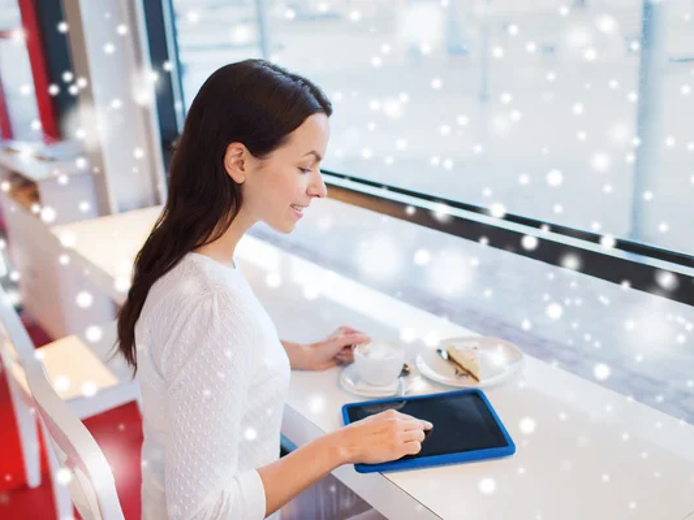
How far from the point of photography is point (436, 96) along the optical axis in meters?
1.74

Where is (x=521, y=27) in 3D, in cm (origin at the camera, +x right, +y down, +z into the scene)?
(36, -49, 146)

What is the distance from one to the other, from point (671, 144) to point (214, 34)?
1656 mm

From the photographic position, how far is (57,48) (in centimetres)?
291

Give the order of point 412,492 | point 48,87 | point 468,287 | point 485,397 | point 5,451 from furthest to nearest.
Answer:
point 48,87
point 5,451
point 468,287
point 485,397
point 412,492

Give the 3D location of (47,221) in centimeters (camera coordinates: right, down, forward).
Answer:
(-105, -13, 244)

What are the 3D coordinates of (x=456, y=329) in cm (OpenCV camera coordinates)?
(22, 14, 142)

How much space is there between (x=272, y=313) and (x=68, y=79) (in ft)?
6.33

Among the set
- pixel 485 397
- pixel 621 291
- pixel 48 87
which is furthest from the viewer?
pixel 48 87

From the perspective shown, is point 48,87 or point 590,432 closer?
point 590,432

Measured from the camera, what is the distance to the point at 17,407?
187 cm

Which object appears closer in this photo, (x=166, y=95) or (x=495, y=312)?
(x=495, y=312)

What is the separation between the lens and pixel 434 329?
4.65 feet

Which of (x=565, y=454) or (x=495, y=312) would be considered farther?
(x=495, y=312)

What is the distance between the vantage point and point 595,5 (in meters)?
1.30

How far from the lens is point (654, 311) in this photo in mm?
1358

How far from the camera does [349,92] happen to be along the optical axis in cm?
203

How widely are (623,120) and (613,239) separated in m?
0.23

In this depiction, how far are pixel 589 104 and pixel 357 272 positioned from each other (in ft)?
2.97

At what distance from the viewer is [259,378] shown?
38.3 inches

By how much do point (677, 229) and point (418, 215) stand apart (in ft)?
1.91

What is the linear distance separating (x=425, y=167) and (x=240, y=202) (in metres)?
0.88

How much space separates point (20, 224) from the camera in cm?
279
